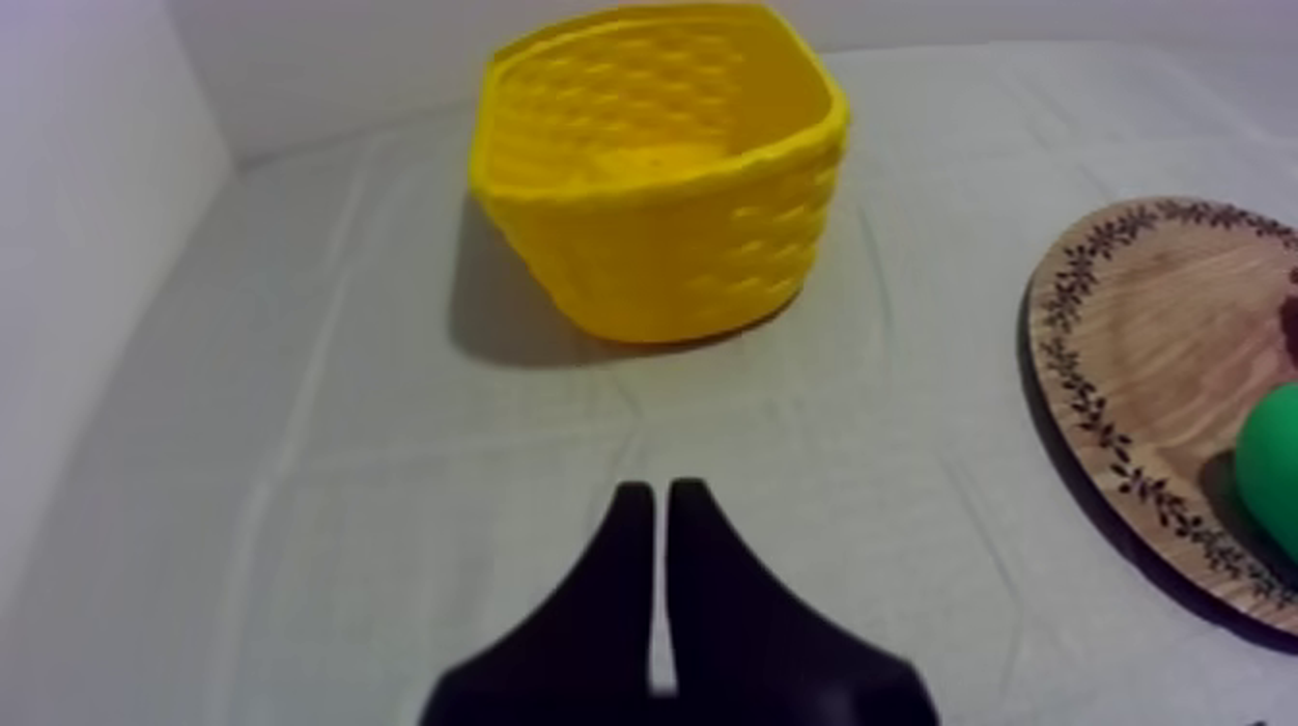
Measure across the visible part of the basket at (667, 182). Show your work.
True size ≈ 18.1 cm
Edge pixels: (470, 173), (837, 173)
Size in the image = 837 - 470 = 367 px
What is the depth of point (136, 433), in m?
0.445
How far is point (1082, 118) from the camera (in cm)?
53.0
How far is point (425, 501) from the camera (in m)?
0.364
